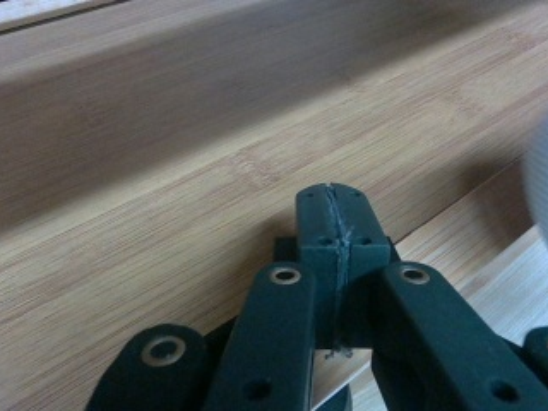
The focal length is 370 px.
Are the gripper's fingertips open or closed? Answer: The gripper's fingertips are closed together.
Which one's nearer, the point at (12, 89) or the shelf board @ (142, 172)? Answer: Comparing the point at (12, 89) and the shelf board @ (142, 172), the smaller distance from the camera belongs to the shelf board @ (142, 172).
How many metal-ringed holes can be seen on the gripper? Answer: Three metal-ringed holes can be seen on the gripper.
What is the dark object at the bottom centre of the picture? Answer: A robot gripper
